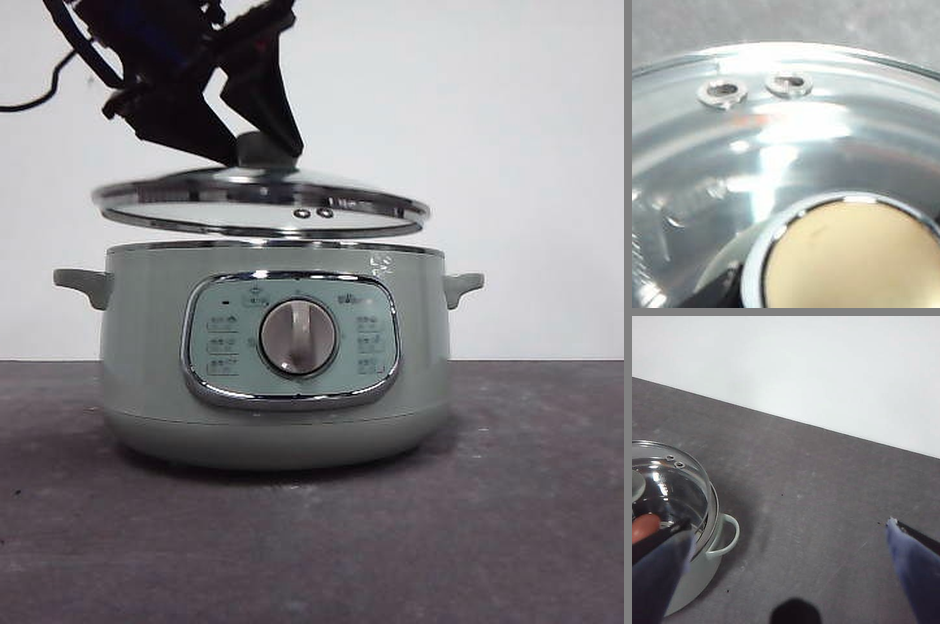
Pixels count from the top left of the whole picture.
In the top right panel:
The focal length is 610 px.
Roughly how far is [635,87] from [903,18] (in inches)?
13.60

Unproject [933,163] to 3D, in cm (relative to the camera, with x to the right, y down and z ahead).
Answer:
(5.0, 0.3, 20.4)

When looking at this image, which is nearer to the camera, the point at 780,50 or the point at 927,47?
the point at 780,50

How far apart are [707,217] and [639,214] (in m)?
0.021

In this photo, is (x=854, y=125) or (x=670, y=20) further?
(x=670, y=20)

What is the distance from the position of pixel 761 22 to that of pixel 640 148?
0.318 meters

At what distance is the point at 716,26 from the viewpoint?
49.3 cm

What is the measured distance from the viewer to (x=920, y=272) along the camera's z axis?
0.109 meters

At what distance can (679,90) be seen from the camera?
0.208m

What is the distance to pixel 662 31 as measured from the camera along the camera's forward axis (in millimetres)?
488

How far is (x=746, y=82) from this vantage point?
21.2 cm

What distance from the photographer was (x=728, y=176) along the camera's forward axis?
0.203m

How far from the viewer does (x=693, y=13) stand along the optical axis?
1.643ft

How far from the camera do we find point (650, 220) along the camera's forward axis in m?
0.195

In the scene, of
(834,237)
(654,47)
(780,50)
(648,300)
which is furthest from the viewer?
(654,47)

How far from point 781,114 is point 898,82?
0.044 metres

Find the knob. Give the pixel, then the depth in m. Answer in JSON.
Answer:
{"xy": [859, 294], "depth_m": 0.106}

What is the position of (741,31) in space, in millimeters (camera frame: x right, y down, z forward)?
(-34, -97, 490)
